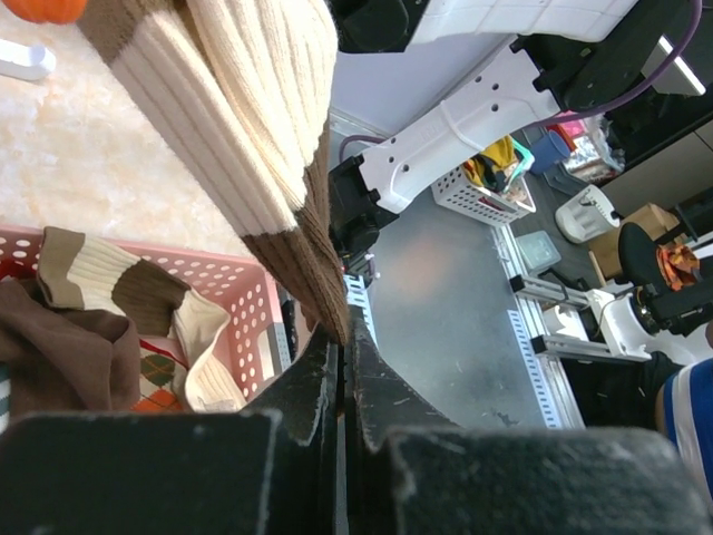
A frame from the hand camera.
Depth to the point at (554, 219), please.
367.3 cm
How far does the camera sit from the point at (406, 107)?
87.5 cm
Does the point at (472, 86) or the point at (477, 457) sit farther from the camera?
The point at (472, 86)
How far off is the point at (619, 406) from whoever took this picture?
108.0 cm
depth check: the point at (691, 181) beyond the point at (28, 114)?
Yes
